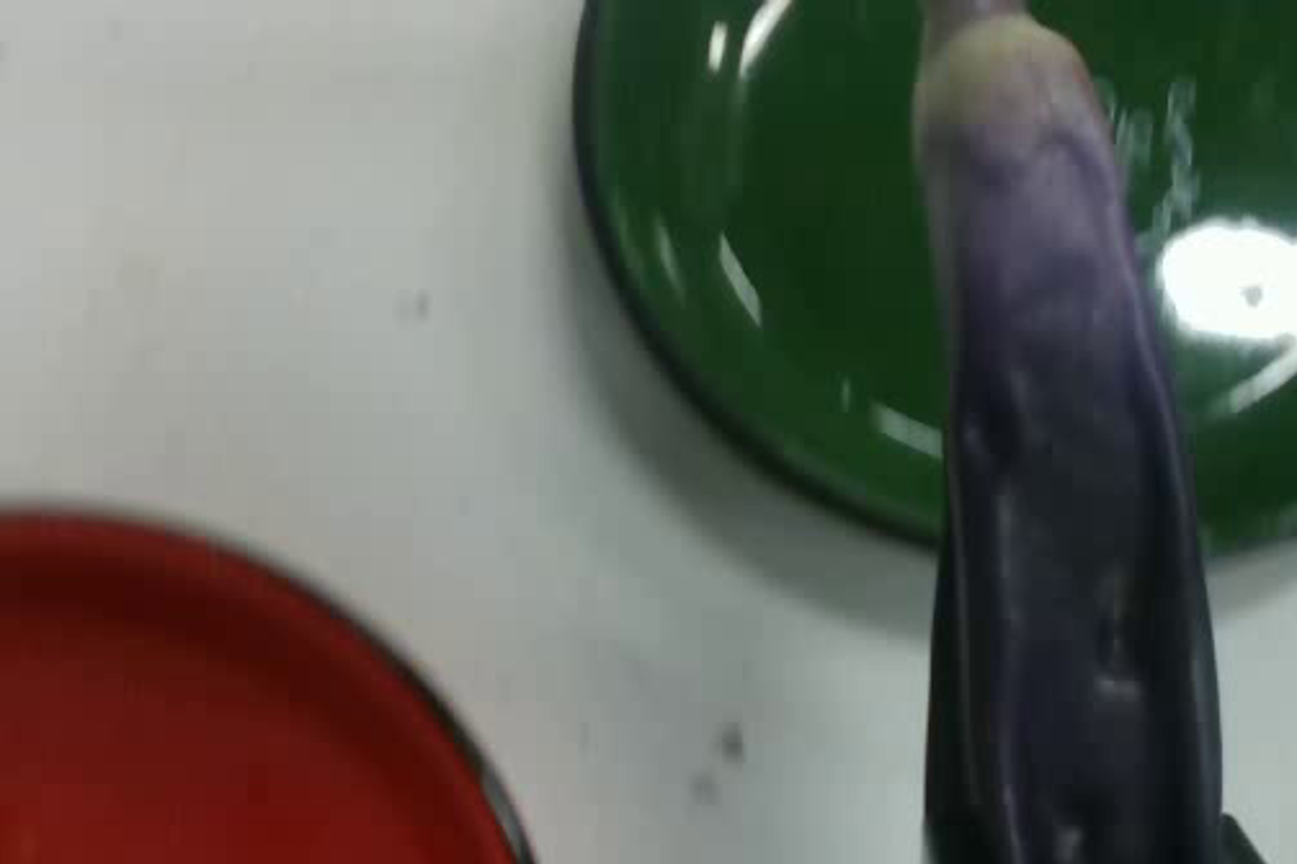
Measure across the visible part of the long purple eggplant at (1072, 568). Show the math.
Real size ≈ 2.7 cm
Opposite edges: (943, 572), (1200, 565)
Size in pixels = √((1200 − 943)² + (572 − 565)²) = 257 px
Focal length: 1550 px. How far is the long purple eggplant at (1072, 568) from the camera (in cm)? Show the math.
Depth = focal length × real size / size in pixels = 1550 × 2.7 / 257 = 16.3 cm
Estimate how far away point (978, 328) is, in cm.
16.5
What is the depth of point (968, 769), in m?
0.160
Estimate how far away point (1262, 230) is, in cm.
36.1
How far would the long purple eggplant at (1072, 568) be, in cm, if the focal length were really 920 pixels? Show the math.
Depth = focal length × real size / size in pixels = 920 × 2.7 / 257 = 9.7 cm
